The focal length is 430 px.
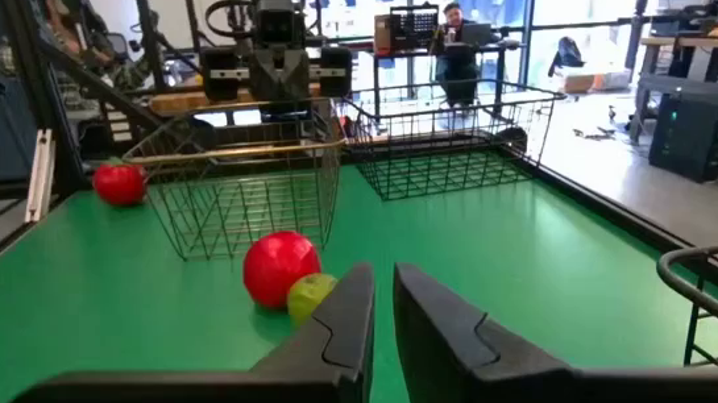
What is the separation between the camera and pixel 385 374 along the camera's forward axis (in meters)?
0.314

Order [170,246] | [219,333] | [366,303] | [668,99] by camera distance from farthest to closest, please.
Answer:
1. [668,99]
2. [170,246]
3. [219,333]
4. [366,303]

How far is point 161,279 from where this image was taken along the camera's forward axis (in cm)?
45.7

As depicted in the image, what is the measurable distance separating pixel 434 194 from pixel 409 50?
3070 mm

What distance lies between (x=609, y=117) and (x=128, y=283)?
4245mm

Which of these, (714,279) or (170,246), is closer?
(714,279)

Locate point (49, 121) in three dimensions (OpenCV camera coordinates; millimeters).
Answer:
(-500, -128, 678)

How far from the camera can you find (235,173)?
29.51 inches

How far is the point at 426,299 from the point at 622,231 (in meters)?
0.501

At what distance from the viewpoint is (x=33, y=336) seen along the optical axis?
0.379 meters

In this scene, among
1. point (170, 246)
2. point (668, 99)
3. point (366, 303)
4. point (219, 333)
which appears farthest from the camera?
point (668, 99)

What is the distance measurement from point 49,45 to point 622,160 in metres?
3.721

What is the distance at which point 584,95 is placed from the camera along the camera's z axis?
403.6 centimetres

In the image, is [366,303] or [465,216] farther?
[465,216]

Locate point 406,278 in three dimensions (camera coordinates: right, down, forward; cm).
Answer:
(1.0, 1.7, 9.3)

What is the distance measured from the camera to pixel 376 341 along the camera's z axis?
34.6 centimetres

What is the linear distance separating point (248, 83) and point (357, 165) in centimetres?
25.9

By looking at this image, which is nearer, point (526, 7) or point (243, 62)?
point (243, 62)

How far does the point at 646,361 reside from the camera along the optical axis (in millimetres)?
311

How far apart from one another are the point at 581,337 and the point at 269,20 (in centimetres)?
46.6

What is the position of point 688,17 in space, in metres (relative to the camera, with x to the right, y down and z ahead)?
(2.574, -1.434, 3.380)

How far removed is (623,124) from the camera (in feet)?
12.176

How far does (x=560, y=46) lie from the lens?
397.6 centimetres
